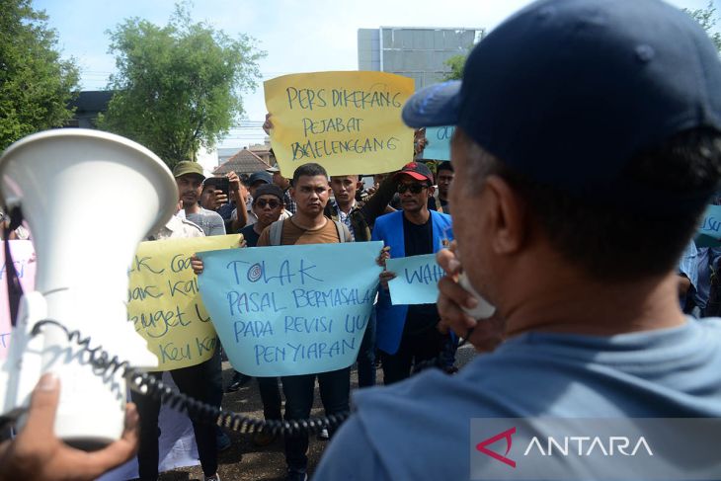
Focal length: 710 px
Q1. How far back from the lens is the protester holding sign at pixel (252, 235)?
(1) 42.4 metres (2) 19.5 metres (3) 4.1 metres (4) 8.9 metres
A1. (3) 4.1 metres

Q2. Which one is more in the foreground, the surface at (576, 405) or the black trousers at pixel (305, 403)?
(1) the black trousers at pixel (305, 403) (2) the surface at (576, 405)
A2. (2) the surface at (576, 405)

Q3. Along the viewing direction, how far away is the blue cardboard sign at pixel (291, 305)?
(1) 13.0 metres (2) 5.2 metres (3) 8.2 metres (4) 3.3 metres
A3. (4) 3.3 metres

Q4. Say the depth of the surface at (244, 279).
(1) 7.0 metres (2) 3.2 metres (3) 15.1 metres (4) 32.7 metres
A4. (2) 3.2 metres

Q5. What distance separates the surface at (306, 326) from the camera?
(1) 3.2 metres (2) 5.5 metres (3) 1.1 metres (4) 1.9 metres
A5. (1) 3.2 metres

